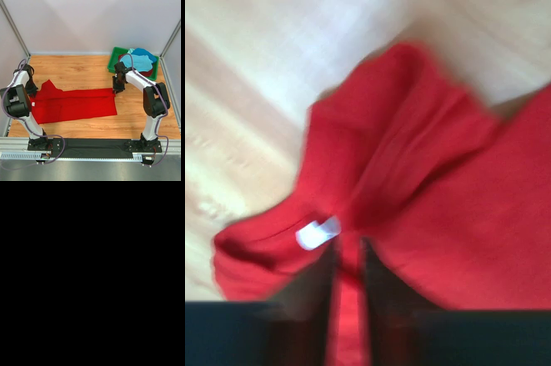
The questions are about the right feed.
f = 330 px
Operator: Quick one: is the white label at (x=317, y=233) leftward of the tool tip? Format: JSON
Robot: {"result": true}
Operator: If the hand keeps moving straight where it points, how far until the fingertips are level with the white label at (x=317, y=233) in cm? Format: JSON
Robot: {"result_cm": 3.2}
